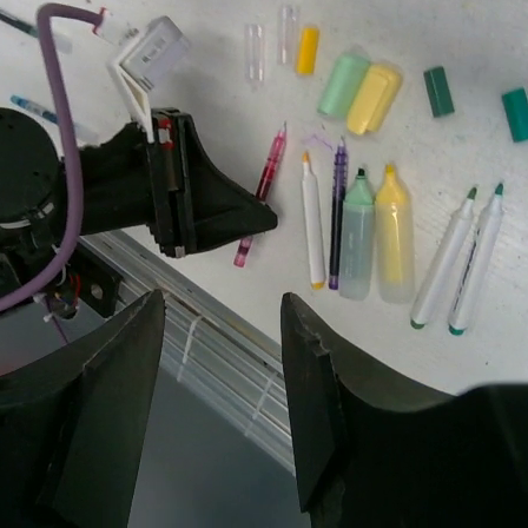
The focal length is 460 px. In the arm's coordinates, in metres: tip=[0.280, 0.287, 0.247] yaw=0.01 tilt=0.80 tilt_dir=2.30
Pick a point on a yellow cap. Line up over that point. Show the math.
Yellow cap: pixel (309, 35)
Going straight down, the gripper lands at: (407, 195)
Gap right in the picture ~ -0.079 m
Gap up in the picture ~ 0.106 m
Picture right, in the arm's axes = (cos(yaw), sin(yaw)) = (cos(0.01), sin(0.01)) = (1.000, 0.010)
Picture up, in the arm's axes = (-sin(yaw), cos(yaw)) = (-0.010, 1.000)
Move = gap right * picture right + gap up * picture up = -0.079 * (1.000, 0.010) + 0.106 * (-0.010, 1.000) = (-0.080, 0.105) m
Goal = tip + move = (0.280, 0.287) + (-0.080, 0.105) = (0.200, 0.392) m
Distance to move = sqrt((-0.080)**2 + 0.105**2) = 0.132 m
Already lined up (within 0.02 m)? 0.132 >= 0.02, so no
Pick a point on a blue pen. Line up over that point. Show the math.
Blue pen: pixel (87, 136)
Going straight down, the gripper lands at: (407, 195)
Gap right in the picture ~ -0.340 m
Gap up in the picture ~ 0.024 m
Picture right, in the arm's axes = (cos(yaw), sin(yaw)) = (cos(0.01), sin(0.01)) = (1.000, 0.010)
Picture up, in the arm's axes = (-sin(yaw), cos(yaw)) = (-0.010, 1.000)
Move = gap right * picture right + gap up * picture up = -0.340 * (1.000, 0.010) + 0.024 * (-0.010, 1.000) = (-0.340, 0.021) m
Goal = tip + move = (0.280, 0.287) + (-0.340, 0.021) = (-0.060, 0.308) m
Distance to move = sqrt((-0.340)**2 + 0.021**2) = 0.341 m
Already lined up (within 0.02 m)? 0.341 >= 0.02, so no
